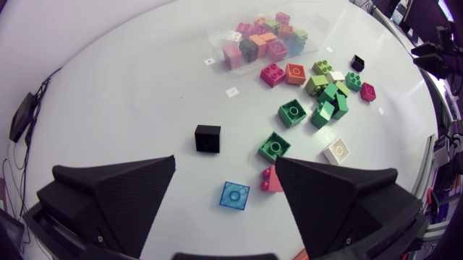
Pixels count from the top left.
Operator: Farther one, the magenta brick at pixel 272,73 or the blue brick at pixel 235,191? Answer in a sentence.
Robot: The magenta brick is further.
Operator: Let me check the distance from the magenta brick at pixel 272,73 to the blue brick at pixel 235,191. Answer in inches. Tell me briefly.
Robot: Around 7.5 inches.
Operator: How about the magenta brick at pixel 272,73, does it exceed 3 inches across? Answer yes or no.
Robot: no
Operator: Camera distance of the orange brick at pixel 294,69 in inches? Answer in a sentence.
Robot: It's 10.3 inches away.
